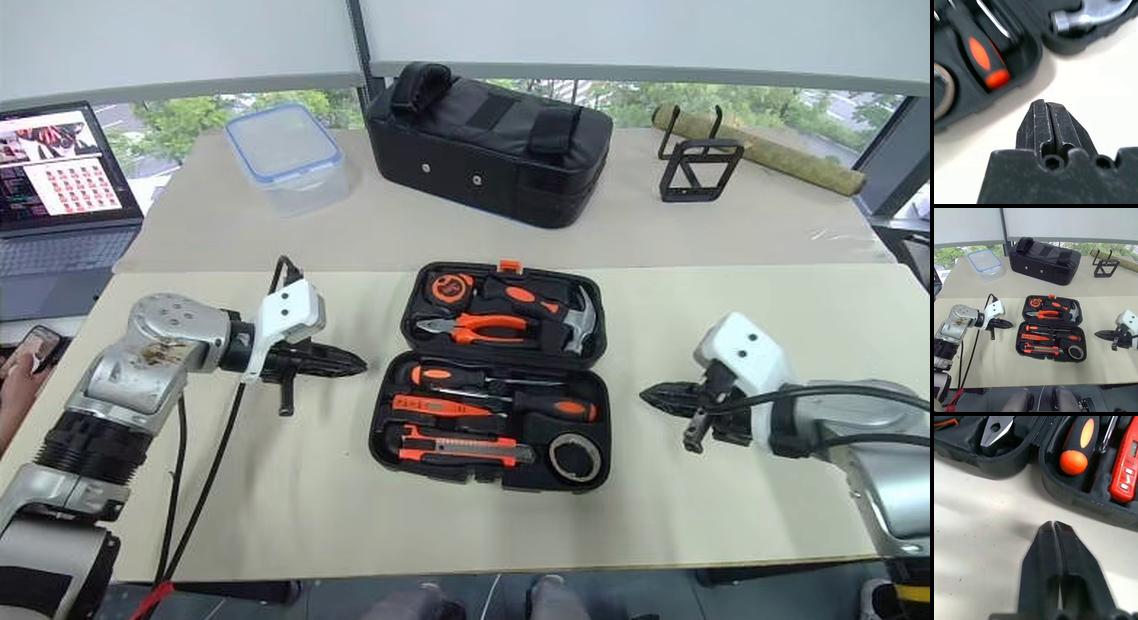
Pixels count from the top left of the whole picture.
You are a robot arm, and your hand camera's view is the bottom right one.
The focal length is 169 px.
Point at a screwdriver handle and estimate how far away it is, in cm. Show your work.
Position in the image: (1076, 454)
Edges: (1066, 438), (1094, 449)
Size in pixels = sqrt((1094 - 1066)**2 + (449 - 438)**2) = 30 px
True size ~ 2.1 cm
Depth = focal length * true size / size in pixels = 169 * 2.1 / 30 = 11.8 cm
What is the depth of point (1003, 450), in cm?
12.4
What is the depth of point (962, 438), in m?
0.115
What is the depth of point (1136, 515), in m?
0.103
